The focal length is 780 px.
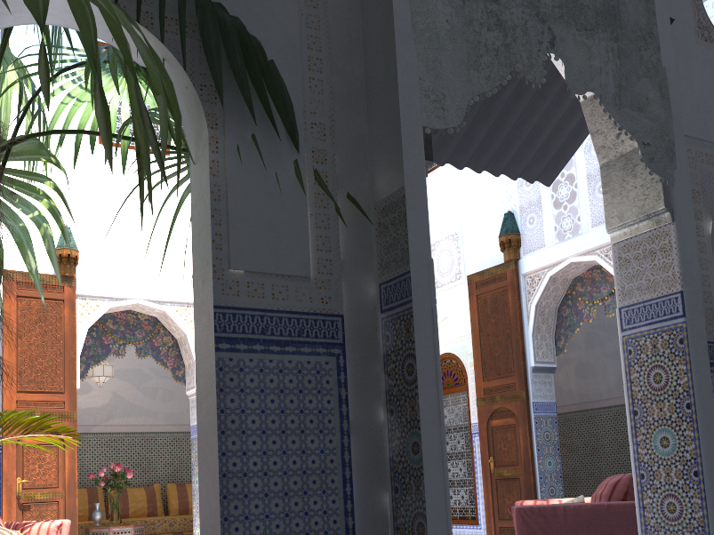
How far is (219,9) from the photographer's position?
2.36 meters

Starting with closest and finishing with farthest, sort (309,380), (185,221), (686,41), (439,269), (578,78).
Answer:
1. (309,380)
2. (578,78)
3. (686,41)
4. (185,221)
5. (439,269)

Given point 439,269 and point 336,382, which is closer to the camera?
point 336,382

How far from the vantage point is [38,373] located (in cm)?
610

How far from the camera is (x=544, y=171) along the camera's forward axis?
4.00 m

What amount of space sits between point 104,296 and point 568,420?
552 cm

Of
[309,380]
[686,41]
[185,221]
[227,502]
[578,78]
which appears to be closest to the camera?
[227,502]

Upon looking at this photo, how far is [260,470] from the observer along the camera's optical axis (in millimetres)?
2075

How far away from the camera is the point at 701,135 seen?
353 centimetres

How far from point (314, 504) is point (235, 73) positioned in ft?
4.01

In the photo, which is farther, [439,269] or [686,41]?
[439,269]

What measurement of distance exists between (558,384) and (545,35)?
722 cm

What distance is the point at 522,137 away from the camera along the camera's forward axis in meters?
3.73

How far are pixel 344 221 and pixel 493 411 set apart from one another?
15.5 ft

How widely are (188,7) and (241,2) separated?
174mm

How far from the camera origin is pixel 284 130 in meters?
2.41

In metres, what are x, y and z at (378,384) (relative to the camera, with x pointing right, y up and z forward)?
(0.07, -0.36, 2.37)

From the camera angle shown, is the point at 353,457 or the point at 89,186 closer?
the point at 353,457

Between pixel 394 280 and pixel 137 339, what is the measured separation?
507cm

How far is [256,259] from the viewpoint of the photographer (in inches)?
88.3

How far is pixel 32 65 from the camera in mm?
3090

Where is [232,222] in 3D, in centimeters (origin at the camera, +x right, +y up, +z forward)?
(-35, 12, 223)

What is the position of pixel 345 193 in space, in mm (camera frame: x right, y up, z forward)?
(-37, 227, 2489)
